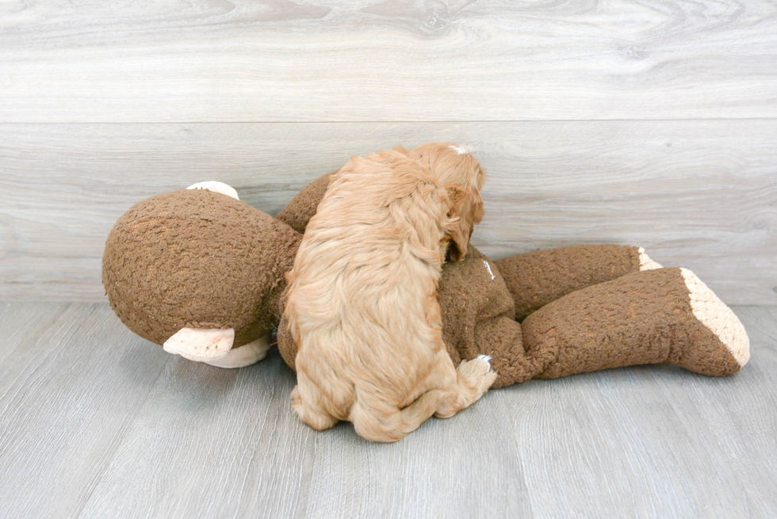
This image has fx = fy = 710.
<question>If I'm looking through this camera, how far away is the cavapoo puppy at column 383, row 292? A rough figure will do. Tell me briefly.</question>
<answer>Looks like 0.60 m.</answer>
